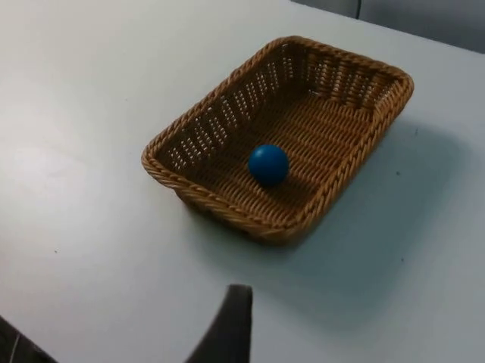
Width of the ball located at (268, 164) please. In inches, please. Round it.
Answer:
2 inches
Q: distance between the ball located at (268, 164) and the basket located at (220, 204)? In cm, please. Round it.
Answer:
8 centimeters
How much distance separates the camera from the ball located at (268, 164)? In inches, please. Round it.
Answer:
19 inches
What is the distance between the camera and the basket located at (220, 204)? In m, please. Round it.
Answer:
0.42 meters
